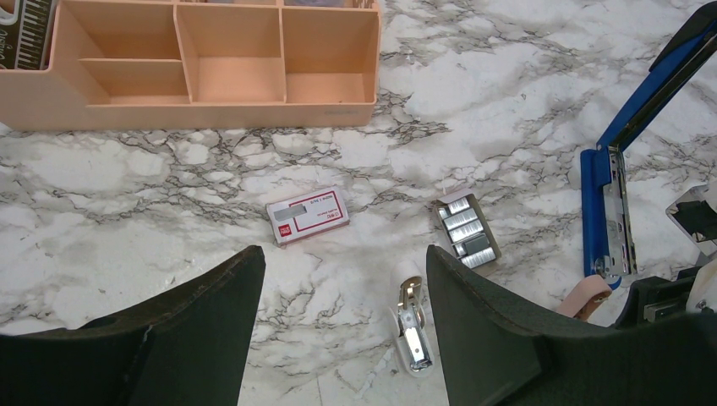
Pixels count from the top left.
<question>Depth-wise, the spot at [467, 375] or the small white staple remover at pixel [412, 326]: which comes first? Reply in plain English.</question>
<answer>The spot at [467, 375].</answer>
<question>Depth of the spot at [263, 45] from the viewer? No need to be exact. Reply in plain English.</question>
<answer>The depth is 33 centimeters.</answer>
<question>Estimate the camera's range to the spot at [102, 284]. No need to be exact. Reply in plain English.</question>
<answer>Close to 30 centimeters.</answer>
<question>I'm wondering how far the spot at [102, 284] is from the spot at [190, 17]. No need to be exact. Reply in plain English.</question>
<answer>Roughly 23 centimeters.</answer>
